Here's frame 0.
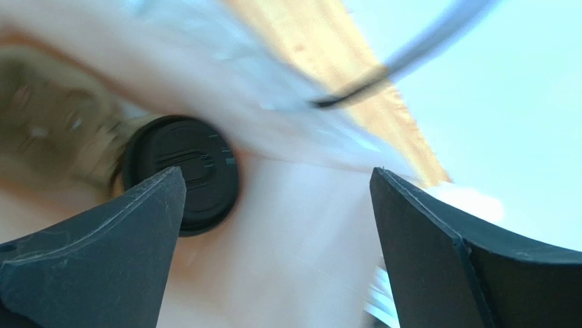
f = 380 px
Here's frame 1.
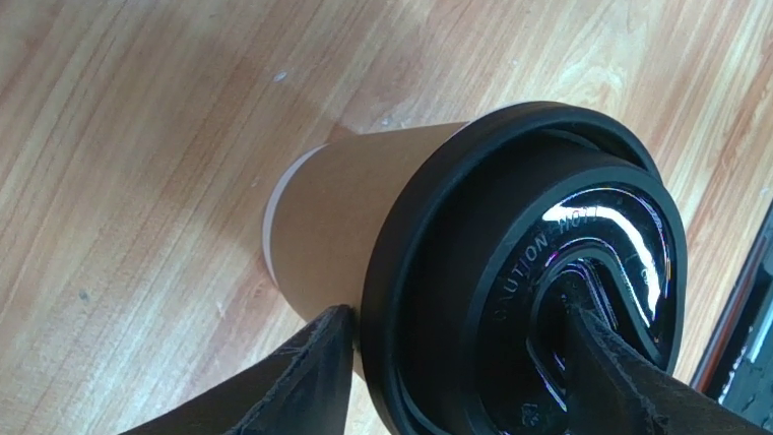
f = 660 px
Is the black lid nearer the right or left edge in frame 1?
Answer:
right
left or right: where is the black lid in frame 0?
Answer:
left
